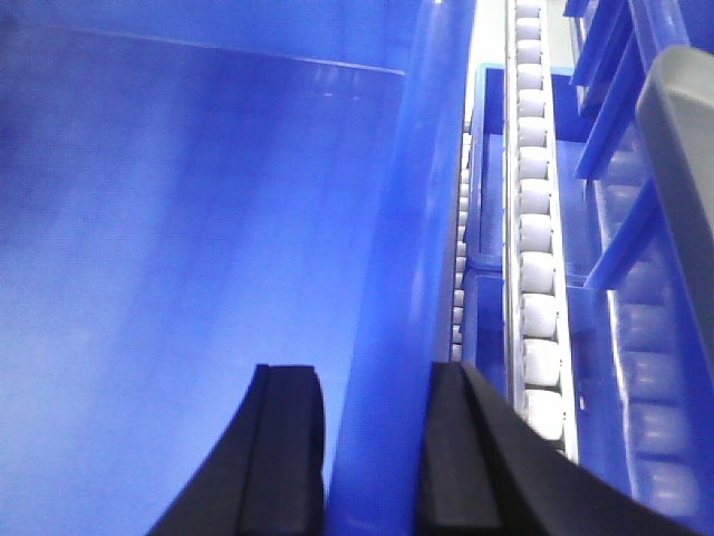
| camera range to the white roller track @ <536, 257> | 16.4 inches |
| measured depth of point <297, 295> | 11.0 inches |
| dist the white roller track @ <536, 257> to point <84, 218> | 12.0 inches |
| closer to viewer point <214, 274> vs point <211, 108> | point <214, 274> |
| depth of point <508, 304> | 15.9 inches |
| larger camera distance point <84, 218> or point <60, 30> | point <60, 30> |
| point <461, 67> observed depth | 6.7 inches |
